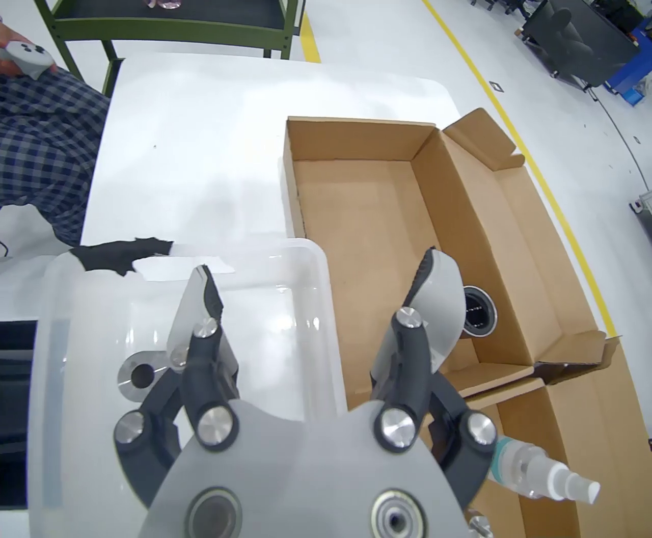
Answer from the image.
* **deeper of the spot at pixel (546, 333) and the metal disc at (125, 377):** the spot at pixel (546, 333)
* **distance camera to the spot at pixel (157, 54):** 14.5 inches
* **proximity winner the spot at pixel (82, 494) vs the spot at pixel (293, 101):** the spot at pixel (82, 494)
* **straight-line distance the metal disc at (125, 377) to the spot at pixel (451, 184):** 15.9 inches
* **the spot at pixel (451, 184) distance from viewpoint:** 12.4 inches
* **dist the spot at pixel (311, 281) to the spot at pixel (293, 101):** 12.7 inches
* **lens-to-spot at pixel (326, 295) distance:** 7.4 inches
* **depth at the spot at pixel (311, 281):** 8.6 inches
